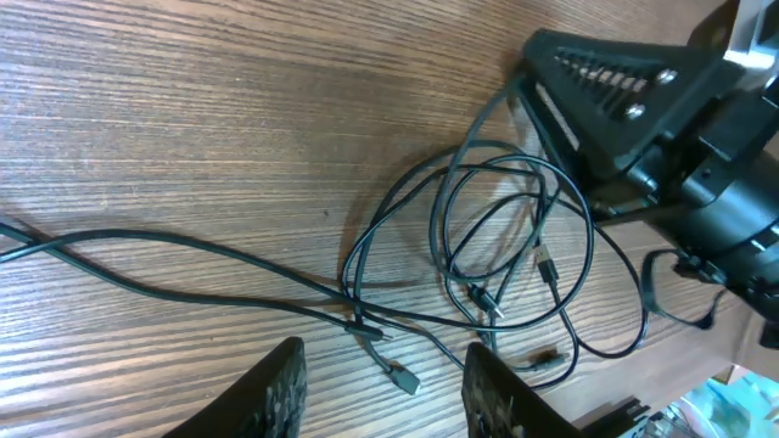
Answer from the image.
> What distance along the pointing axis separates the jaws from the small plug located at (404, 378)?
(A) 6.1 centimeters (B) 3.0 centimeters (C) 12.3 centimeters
(C) 12.3 centimeters
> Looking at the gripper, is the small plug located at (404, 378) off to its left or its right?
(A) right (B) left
(A) right
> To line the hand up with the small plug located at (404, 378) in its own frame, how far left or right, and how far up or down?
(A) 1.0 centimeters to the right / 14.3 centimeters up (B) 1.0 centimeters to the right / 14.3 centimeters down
(B) 1.0 centimeters to the right / 14.3 centimeters down
